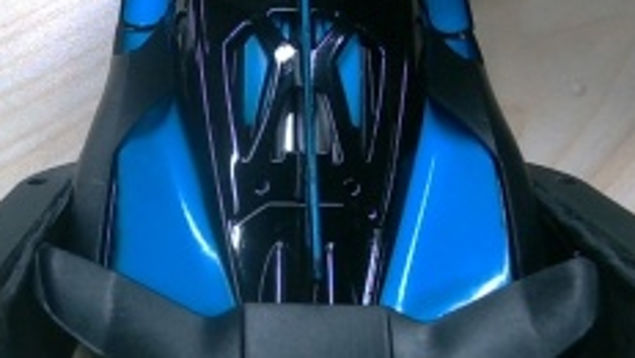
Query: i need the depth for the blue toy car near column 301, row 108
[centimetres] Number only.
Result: 7.6
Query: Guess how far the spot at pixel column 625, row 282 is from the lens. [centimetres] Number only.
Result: 6.9
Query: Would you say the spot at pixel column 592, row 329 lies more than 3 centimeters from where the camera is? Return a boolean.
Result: true
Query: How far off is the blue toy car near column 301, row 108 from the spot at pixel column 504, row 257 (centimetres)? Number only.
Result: 3.0
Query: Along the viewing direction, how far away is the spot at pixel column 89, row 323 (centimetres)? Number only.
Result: 6.2
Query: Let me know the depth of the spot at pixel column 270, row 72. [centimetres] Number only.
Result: 7.7
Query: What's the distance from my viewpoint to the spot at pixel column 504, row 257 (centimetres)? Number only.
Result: 7.4
